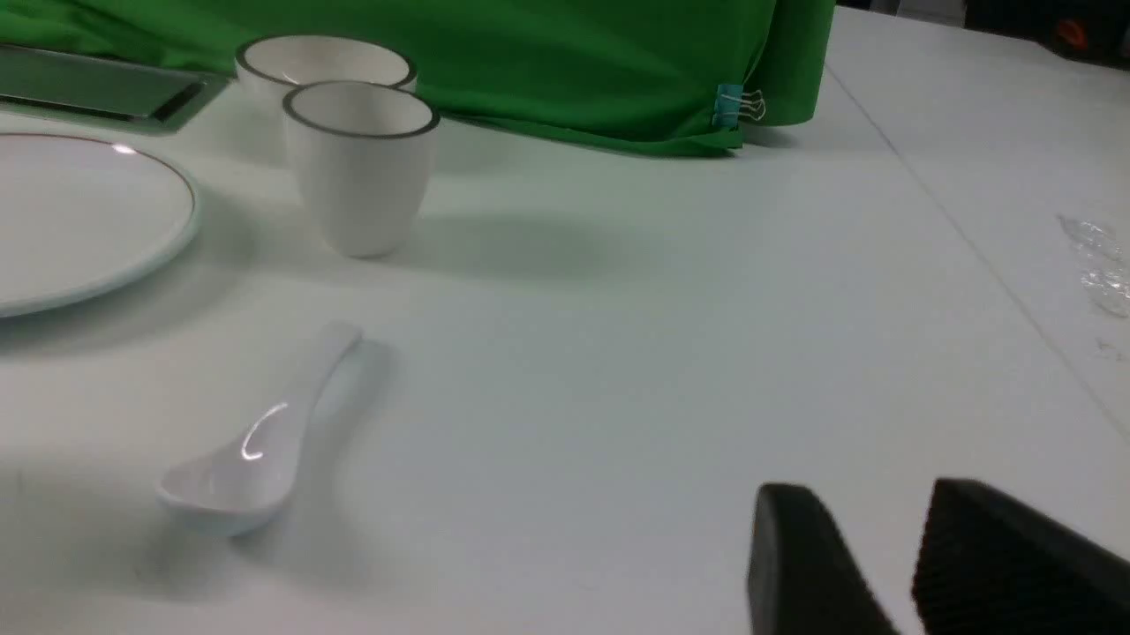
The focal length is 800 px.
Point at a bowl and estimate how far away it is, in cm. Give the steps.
Pixel: (284, 63)
Edges: (239, 82), (398, 53)
Size in pixels = √((398 - 239)² + (82 - 53)²) = 162 px
True size ≈ 11.0 cm
Depth = focal length × true size / size in pixels = 800 × 11.0 / 162 = 54.3 cm
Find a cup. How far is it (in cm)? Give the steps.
Pixel: (378, 175)
Edges: (339, 252), (365, 82)
Size in pixels = √((365 - 339)² + (252 - 82)²) = 172 px
True size ≈ 9.2 cm
Depth = focal length × true size / size in pixels = 800 × 9.2 / 172 = 42.8 cm
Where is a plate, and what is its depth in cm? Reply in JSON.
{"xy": [100, 217], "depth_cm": 42.0}
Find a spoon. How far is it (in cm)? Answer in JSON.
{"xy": [225, 490], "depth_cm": 29.5}
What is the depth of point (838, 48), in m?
1.048
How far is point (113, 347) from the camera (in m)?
0.349
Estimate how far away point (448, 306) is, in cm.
41.8
